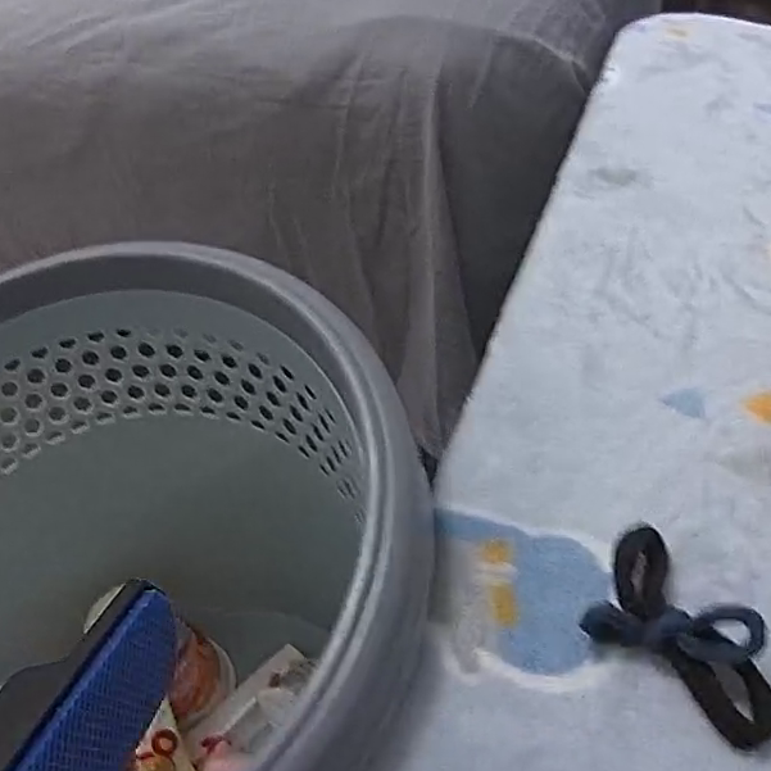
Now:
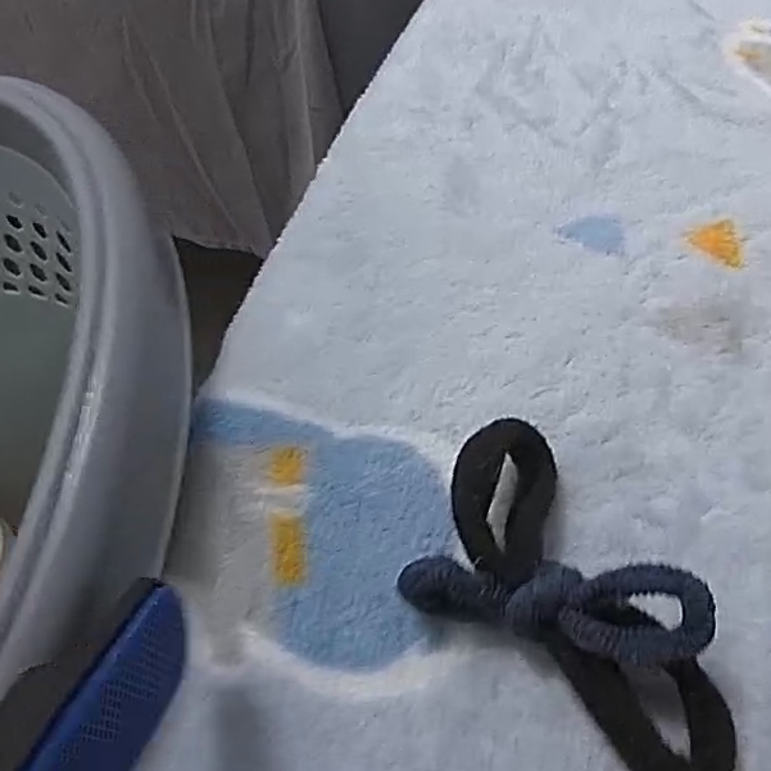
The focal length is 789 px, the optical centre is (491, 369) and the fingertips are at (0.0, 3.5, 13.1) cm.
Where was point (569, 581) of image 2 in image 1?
[681, 618]
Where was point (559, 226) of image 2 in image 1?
[661, 396]
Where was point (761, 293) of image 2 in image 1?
out of view
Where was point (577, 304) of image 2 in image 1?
[675, 451]
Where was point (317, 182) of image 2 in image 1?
[491, 360]
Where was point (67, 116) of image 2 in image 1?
[307, 296]
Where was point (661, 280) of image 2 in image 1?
[728, 435]
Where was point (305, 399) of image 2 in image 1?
[505, 511]
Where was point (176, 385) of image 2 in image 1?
[422, 502]
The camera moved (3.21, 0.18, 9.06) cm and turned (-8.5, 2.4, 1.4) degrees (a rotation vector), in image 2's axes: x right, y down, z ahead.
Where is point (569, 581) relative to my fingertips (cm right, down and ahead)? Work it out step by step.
Same point in image 1: (681, 618)
Lens distortion: too large to triangulate
Depth ≈ 12.2 cm
Right of the camera = (x - centre x) · depth / focal length = (569 - 491) · 12.2 / 789 = 1.2 cm
Down from the camera = (y - centre y) · depth / focal length = (581 - 369) · 12.2 / 789 = 3.3 cm
From the fingertips = (right, down, depth) - fingertips = (1.2, 3.3, 12.2) - (0.0, 3.5, 13.1) = (1.2, -0.2, -0.9) cm
Would the fingertips close on that exact spot? yes
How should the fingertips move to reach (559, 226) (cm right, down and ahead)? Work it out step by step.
Same point in image 1: (661, 396)
Lens distortion: small
Without the rotation = (661, 396) rotated by (8.5, -2.4, -1.4) degrees = (627, 275)
Disparity in x = 627 - 559 = 68 px
Pixels from centre = 627 - 491 = 136 px
Depth = (focal length · move right - pixels from centre · move ahead) / disparity = (789 · 3.21 - 136 · 9.06) / 68 = (2532.69 - 1232.16) / 68 = 1300.53 / 68 = 19.1 cm
Right of the camera = (x - centre x) · depth / focal length = (559 - 491) · 19.1 / 789 = 1.6 cm
Down from the camera = (y - centre y) · depth / focal length = (226 - 369) · 19.1 / 789 = -3.5 cm
From the fingertips = (right, down, depth) - fingertips = (1.6, -3.5, 19.1) - (0.0, 3.5, 13.1) = (1.6, -7.0, 6.0) cm
Would the fingertips close on that exact spot? no
